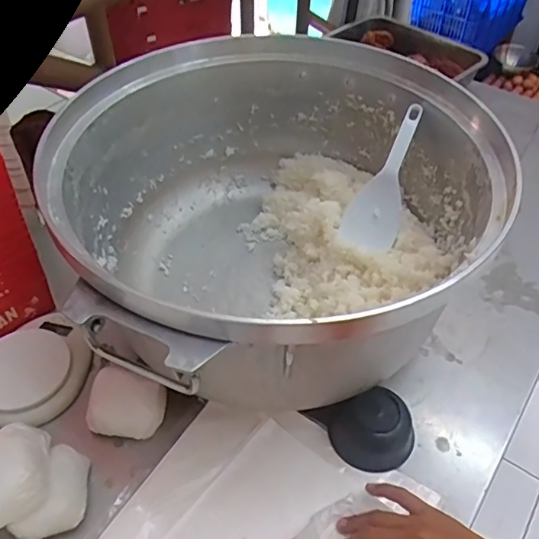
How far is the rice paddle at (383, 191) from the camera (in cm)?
64.8
